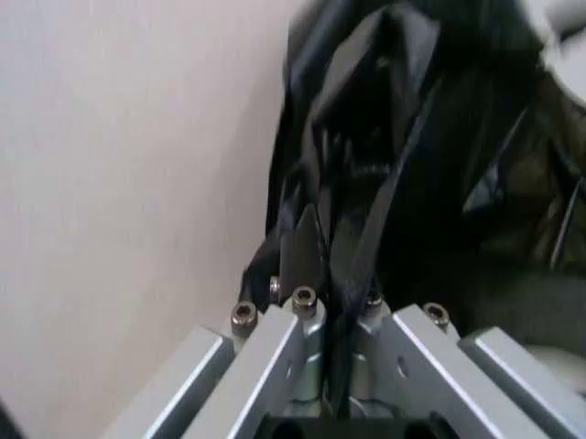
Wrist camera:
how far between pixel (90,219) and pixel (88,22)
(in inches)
It's about 6 in.
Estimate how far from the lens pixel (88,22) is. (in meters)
0.25 m from the camera.
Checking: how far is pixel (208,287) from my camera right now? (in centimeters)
That's 40 cm.
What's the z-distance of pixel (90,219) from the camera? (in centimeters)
About 33 cm from the camera.
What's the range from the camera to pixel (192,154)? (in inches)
12 in from the camera.
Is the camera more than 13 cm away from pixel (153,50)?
yep
